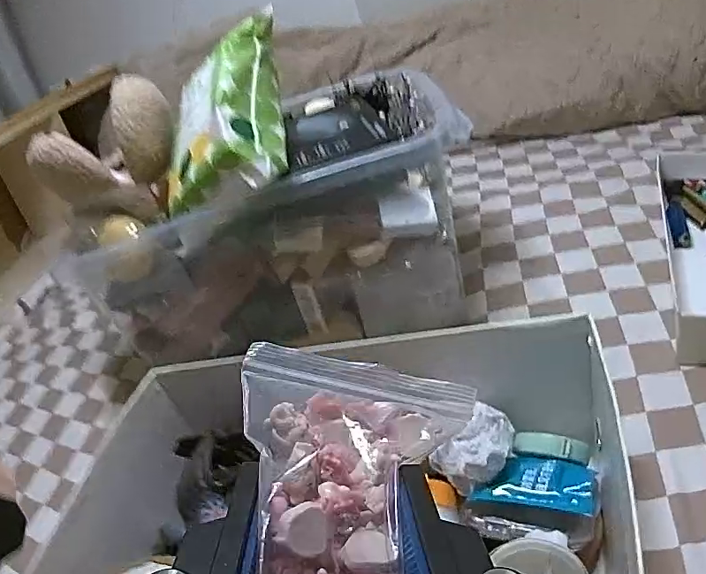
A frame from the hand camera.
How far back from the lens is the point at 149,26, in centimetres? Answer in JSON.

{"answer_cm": 115.6}

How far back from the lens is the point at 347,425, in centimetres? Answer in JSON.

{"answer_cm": 13.6}

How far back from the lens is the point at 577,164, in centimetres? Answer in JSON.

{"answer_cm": 69.5}

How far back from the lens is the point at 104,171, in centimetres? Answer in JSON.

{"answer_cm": 43.2}

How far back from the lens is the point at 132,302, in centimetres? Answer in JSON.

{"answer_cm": 47.5}

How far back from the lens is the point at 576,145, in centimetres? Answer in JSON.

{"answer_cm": 75.2}

